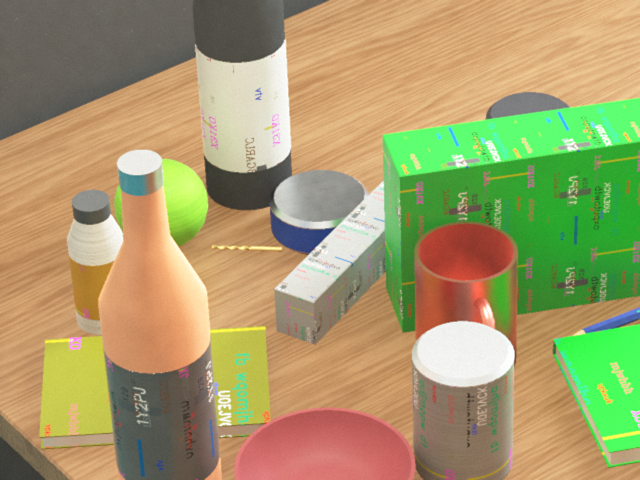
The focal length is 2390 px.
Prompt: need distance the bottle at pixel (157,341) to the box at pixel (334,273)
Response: about 1.0 feet

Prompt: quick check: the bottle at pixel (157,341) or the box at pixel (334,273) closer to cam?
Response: the bottle

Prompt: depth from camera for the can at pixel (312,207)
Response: about 6.6 feet

